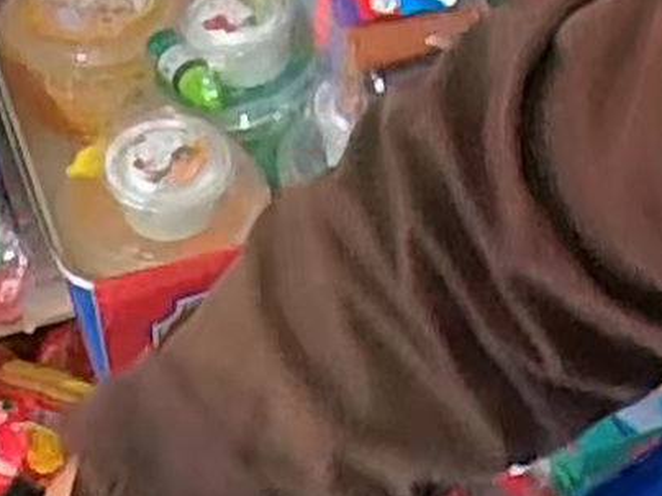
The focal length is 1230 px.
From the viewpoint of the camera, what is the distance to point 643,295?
1.053 feet

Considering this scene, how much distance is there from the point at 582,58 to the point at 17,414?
0.665 m

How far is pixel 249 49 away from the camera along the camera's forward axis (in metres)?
0.602

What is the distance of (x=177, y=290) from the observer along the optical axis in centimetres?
50.9

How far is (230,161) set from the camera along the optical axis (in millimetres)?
567

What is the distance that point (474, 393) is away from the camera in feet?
1.136

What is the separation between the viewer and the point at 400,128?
1.106ft

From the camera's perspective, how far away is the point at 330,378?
0.337m

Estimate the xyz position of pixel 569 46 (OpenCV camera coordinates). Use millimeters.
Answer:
(60, -51, 309)

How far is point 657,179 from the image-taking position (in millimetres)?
285

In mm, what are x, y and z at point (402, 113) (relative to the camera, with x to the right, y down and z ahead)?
(20, -37, 341)

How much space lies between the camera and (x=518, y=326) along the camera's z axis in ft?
1.109

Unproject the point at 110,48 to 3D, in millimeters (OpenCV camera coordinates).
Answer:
(-118, -107, 655)
